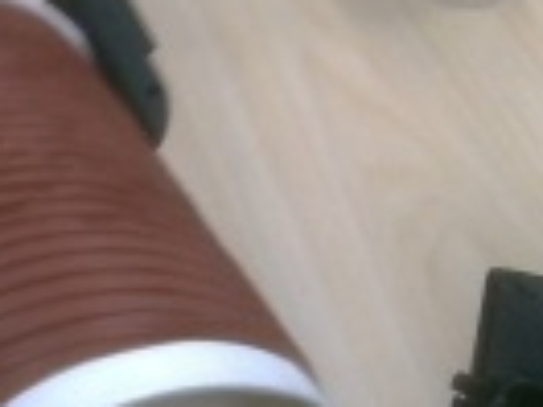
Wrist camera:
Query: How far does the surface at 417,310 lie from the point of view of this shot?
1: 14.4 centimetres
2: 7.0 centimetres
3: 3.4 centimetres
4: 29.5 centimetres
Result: 4
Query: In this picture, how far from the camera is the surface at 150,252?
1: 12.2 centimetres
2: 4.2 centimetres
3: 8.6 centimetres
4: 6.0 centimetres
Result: 1
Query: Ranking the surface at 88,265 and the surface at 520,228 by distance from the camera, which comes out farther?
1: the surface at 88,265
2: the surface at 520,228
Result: 2
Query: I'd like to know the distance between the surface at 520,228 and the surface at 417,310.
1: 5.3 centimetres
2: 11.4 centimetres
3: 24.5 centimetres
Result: 1
